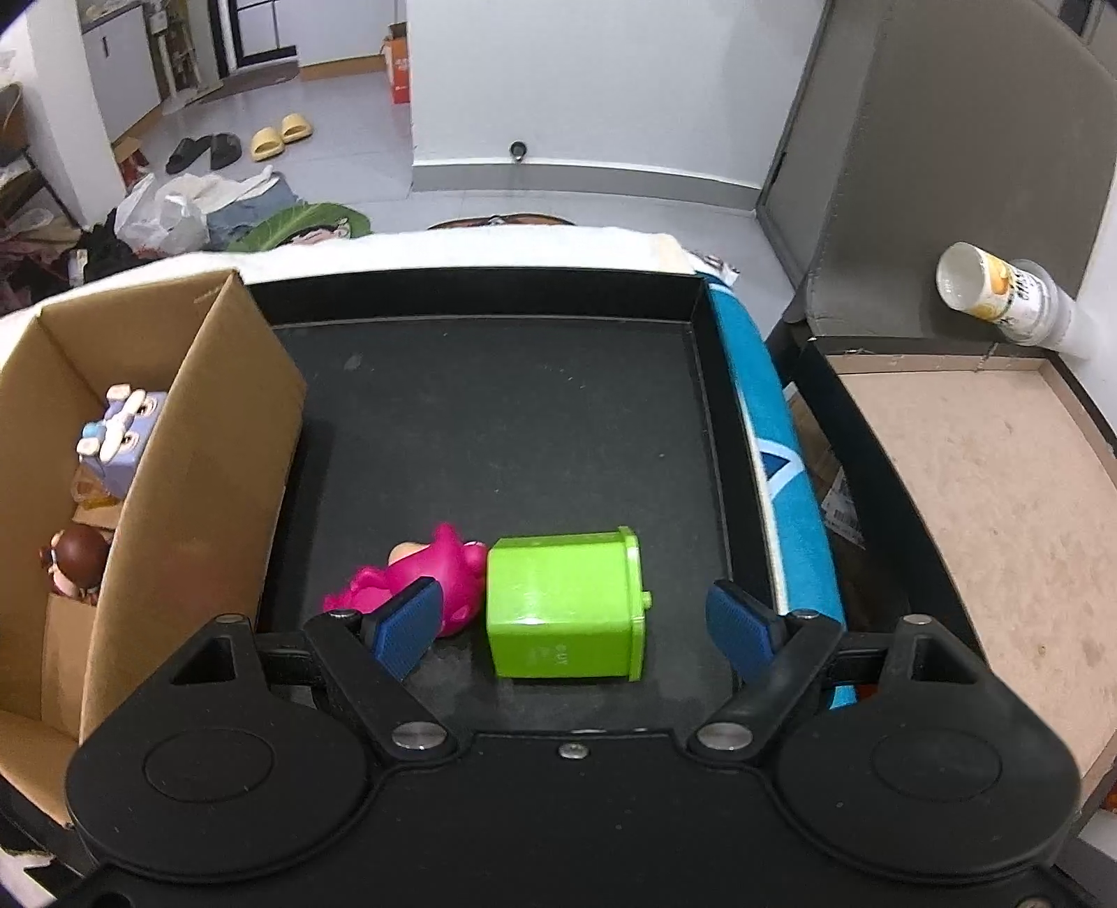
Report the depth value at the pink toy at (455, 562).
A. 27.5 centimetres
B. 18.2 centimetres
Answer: B. 18.2 centimetres
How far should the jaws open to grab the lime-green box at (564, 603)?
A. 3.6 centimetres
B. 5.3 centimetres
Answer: B. 5.3 centimetres
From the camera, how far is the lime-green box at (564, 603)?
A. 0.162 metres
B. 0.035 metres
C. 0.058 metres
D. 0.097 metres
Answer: A. 0.162 metres
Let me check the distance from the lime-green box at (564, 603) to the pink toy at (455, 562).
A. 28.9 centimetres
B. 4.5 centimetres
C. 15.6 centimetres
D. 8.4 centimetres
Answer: B. 4.5 centimetres
